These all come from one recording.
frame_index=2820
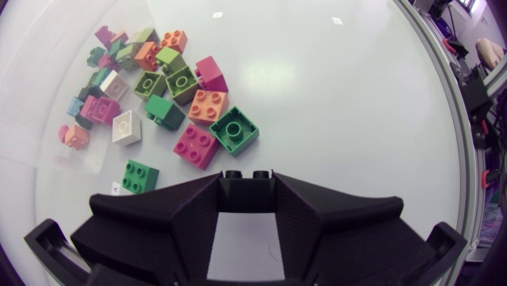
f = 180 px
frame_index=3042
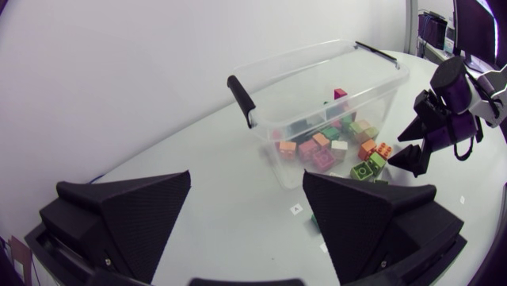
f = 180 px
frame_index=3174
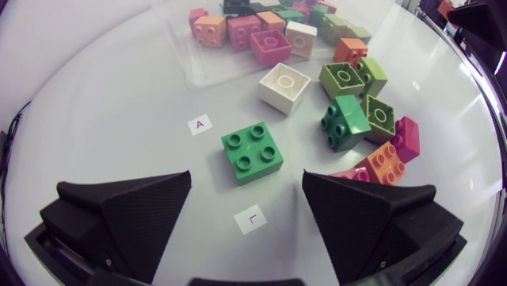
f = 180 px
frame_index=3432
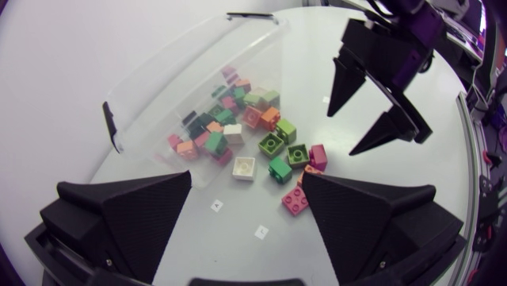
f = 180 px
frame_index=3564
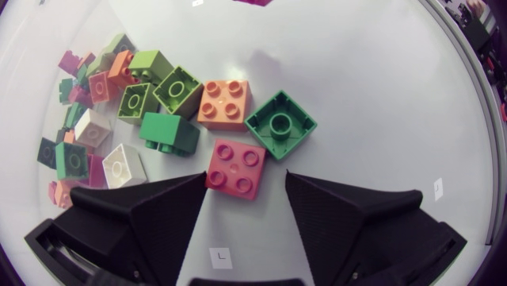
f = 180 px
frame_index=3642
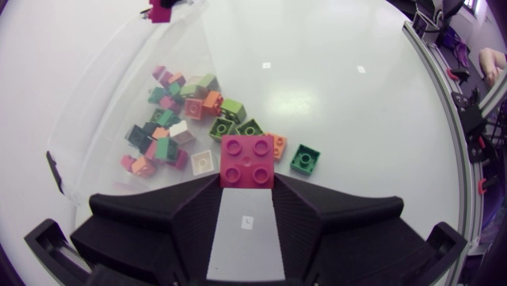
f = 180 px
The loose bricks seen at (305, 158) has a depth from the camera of 23 centimeters.
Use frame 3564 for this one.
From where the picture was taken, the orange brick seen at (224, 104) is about 12 centimeters away.
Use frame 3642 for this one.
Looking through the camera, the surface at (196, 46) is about 23 centimeters away.
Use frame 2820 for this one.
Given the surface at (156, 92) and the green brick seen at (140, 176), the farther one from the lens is the surface at (156, 92).
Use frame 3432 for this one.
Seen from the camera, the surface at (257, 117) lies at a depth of 31 centimeters.
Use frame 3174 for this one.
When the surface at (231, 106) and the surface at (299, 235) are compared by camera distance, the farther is the surface at (231, 106).
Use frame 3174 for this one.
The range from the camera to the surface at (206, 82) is 16 centimeters.
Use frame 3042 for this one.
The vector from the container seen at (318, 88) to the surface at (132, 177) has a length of 53 centimeters.
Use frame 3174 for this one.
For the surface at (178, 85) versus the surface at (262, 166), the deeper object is the surface at (178, 85).
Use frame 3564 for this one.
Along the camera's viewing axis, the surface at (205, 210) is 12 centimeters out.
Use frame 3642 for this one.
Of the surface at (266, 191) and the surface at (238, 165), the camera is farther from the surface at (266, 191).
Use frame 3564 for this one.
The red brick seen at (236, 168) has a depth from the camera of 10 centimeters.
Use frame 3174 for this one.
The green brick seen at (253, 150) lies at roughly 11 centimeters from the camera.
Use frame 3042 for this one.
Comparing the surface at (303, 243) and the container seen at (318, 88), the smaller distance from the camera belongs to the surface at (303, 243).
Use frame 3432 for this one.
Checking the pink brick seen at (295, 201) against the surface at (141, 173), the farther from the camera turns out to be the surface at (141, 173).
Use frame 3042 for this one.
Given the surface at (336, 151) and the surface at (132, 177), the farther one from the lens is the surface at (132, 177).
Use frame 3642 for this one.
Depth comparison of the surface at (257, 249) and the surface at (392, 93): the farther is the surface at (392, 93).
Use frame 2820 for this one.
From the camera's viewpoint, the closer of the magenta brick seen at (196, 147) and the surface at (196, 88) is the magenta brick seen at (196, 147).
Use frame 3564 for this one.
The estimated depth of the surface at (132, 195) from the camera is 5 centimeters.
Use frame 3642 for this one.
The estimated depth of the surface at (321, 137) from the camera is 25 centimeters.
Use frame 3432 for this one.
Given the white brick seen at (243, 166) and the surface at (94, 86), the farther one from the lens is the surface at (94, 86).
